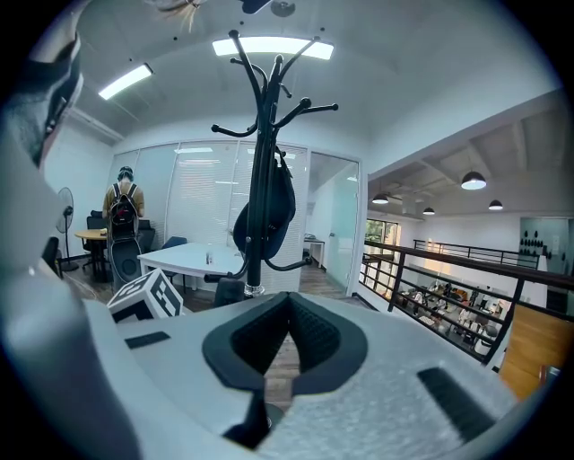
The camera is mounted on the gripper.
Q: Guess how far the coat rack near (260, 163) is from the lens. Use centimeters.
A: 29.2
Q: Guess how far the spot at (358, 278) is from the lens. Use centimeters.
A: 214.3
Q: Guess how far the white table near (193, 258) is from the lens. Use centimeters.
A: 110.2
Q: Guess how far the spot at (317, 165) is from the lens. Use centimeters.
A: 232.7
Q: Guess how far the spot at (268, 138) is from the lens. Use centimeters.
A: 28.8
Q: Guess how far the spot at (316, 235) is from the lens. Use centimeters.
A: 331.6
